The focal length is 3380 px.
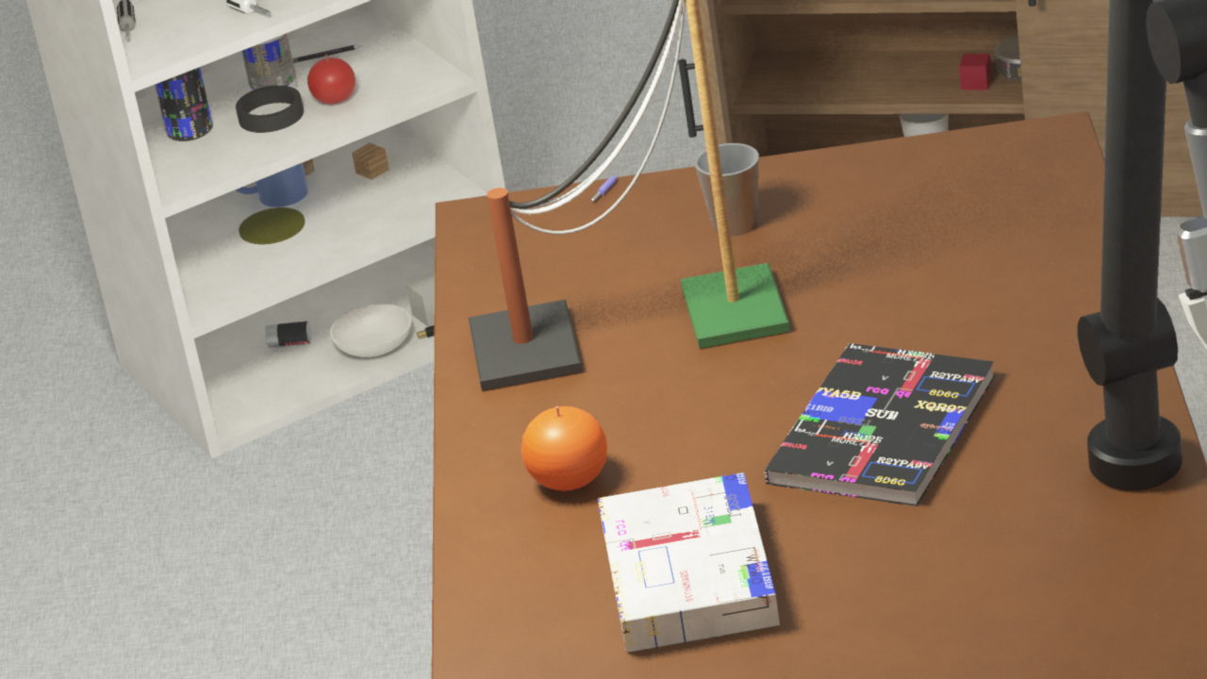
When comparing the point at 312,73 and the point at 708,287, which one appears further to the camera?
the point at 312,73

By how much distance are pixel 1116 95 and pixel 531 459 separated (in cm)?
69.2

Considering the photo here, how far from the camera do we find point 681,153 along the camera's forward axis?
527.5cm

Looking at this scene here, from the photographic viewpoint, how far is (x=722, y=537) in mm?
3073

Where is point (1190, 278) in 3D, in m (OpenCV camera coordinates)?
(0.463, -0.048, 2.668)

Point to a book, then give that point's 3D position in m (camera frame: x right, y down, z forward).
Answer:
(881, 424), at (0.265, 0.081, 3.222)

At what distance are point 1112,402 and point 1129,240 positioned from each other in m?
0.195

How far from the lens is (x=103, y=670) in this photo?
171.07 inches

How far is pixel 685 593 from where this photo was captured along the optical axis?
9.871ft

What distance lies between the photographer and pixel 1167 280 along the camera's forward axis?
15.663 ft

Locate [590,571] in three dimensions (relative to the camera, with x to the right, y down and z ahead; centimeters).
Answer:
(-1.2, 21.4, 311.7)

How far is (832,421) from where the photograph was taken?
323.9 cm

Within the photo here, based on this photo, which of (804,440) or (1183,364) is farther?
(1183,364)

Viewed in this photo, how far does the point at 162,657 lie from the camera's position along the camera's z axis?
4.351 m

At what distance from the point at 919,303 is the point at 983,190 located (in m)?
0.226

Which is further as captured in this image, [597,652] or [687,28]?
[687,28]

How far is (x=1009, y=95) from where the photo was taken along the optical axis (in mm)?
4911

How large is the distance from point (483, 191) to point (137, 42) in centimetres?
58.3
